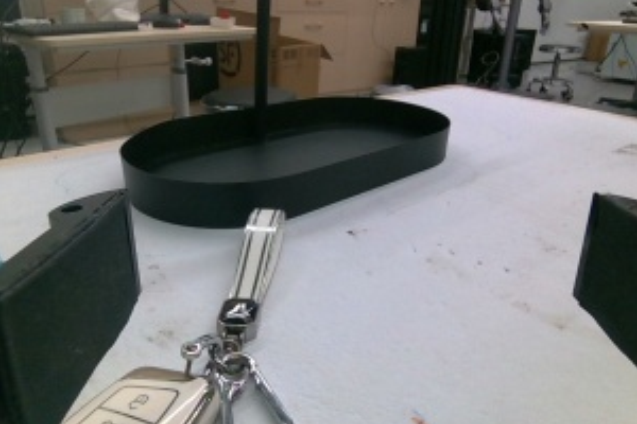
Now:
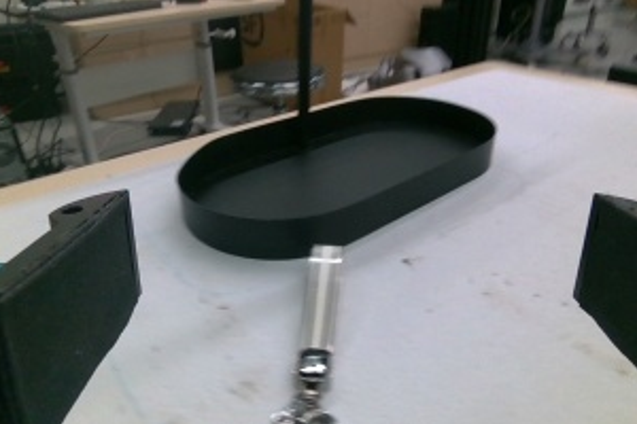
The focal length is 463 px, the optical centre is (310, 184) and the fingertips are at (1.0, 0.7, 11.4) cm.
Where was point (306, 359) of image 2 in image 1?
[231, 307]
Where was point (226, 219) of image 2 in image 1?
[166, 184]
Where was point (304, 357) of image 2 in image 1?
[229, 305]
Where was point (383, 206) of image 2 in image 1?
[333, 184]
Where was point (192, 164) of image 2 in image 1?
[138, 141]
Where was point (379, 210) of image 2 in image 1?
[328, 188]
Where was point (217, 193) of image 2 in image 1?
[165, 169]
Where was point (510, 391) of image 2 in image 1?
[445, 341]
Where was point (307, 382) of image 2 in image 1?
[228, 328]
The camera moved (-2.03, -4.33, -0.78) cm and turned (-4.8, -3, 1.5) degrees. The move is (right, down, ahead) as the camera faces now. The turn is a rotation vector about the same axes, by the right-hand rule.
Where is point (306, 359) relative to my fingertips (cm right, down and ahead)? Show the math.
Match in image 1: (231, 307)
Lens distortion: small
Without the rotation = (231, 307) rotated by (4.8, 3, -1.5) degrees = (260, 267)
Shift in y = 267 - 359 = -92 px
Pixels from centre = 267 - 184 = 83 px
Depth = (focal length · move down - pixels from centre · move ahead) / shift = (463 · (-4.33) - 83 · (-0.78)) / (-92) = (-2004.79 - (-64.74)) / (-92) = -1940.05 / (-92) = 21.1 cm
Right of the camera = (x - centre x) · depth / focal length = (306 - 310) · 21.1 / 463 = -0.2 cm
Down from the camera = (y - centre y) · depth / focal length = (359 - 184) · 21.1 / 463 = 8.0 cm
From the fingertips = (right, down, depth) - fingertips = (-0.2, 8.0, 21.1) - (1.0, 0.7, 11.4) = (-1.2, 7.3, 9.7) cm
Between the fingers? no
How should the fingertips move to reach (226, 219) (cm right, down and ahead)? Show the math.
Match in image 1: (166, 184)
Lens distortion: small
Without the rotation = (166, 184) rotated by (4.8, 3, -1.5) degrees = (191, 149)
Shift in y = 149 - 219 = -70 px
Pixels from centre = 149 - 184 = -35 px
Depth = (focal length · move down - pixels from centre · move ahead) / shift = (463 · (-4.33) - (-35) · (-0.78)) / (-70) = (-2004.79 - 27.3) / (-70) = -2032.09 / (-70) = 29.0 cm
Right of the camera = (x - centre x) · depth / focal length = (226 - 310) · 29.0 / 463 = -5.3 cm
Down from the camera = (y - centre y) · depth / focal length = (219 - 184) · 29.0 / 463 = 2.2 cm
From the fingertips = (right, down, depth) - fingertips = (-5.3, 2.2, 29.0) - (1.0, 0.7, 11.4) = (-6.3, 1.5, 17.6) cm
Between the fingers? no
